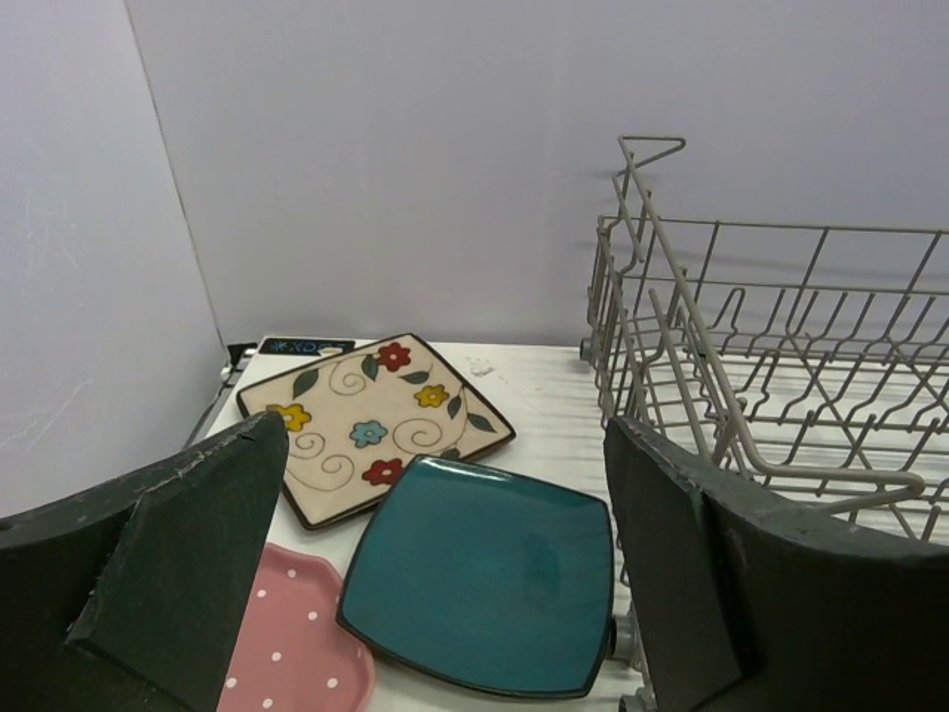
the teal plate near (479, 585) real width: 18.6cm
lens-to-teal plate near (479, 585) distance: 41.8cm
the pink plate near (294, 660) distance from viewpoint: 38.1cm
